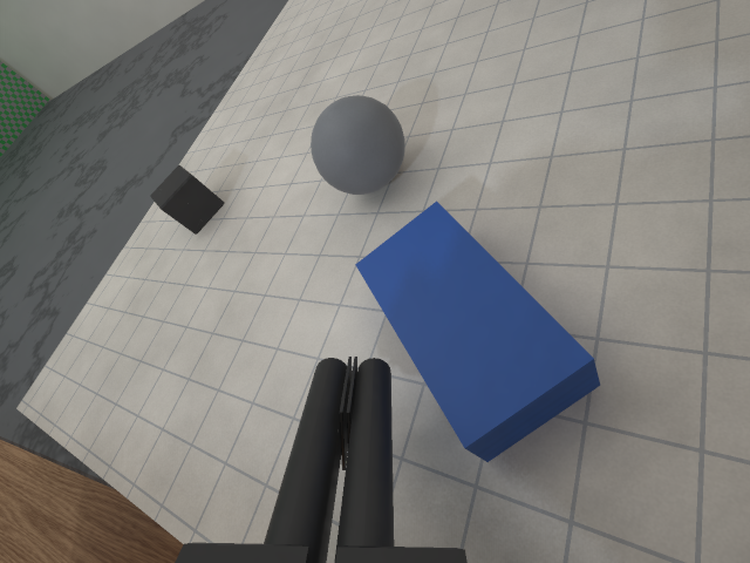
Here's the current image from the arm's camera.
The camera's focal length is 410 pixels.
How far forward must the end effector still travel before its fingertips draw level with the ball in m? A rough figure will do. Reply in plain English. Only counting the approach direction, the ball is forward of the fingertip plane by 0.07 meters.
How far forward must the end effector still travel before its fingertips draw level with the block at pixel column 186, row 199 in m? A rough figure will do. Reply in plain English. Only counting the approach direction, the block at pixel column 186, row 199 is forward of the fingertip plane by 0.14 meters.
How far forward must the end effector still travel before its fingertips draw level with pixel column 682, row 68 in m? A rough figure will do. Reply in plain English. Only counting the approach direction, pixel column 682, row 68 is forward of the fingertip plane by 0.06 meters.
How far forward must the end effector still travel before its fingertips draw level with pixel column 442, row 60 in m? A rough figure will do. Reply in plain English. Only counting the approach direction, pixel column 442, row 60 is forward of the fingertip plane by 0.15 meters.
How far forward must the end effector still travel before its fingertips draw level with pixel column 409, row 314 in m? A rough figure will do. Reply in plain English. Only counting the approach direction, pixel column 409, row 314 is forward of the fingertip plane by 0.01 meters.
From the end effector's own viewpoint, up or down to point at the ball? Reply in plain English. Aiming the end effector at the ball requires, in the camera image, a move up.
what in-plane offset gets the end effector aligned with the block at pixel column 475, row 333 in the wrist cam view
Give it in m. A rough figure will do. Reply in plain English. Before approaching the block at pixel column 475, row 333, the arm must first move 0.03 meters right and 0.02 meters up.
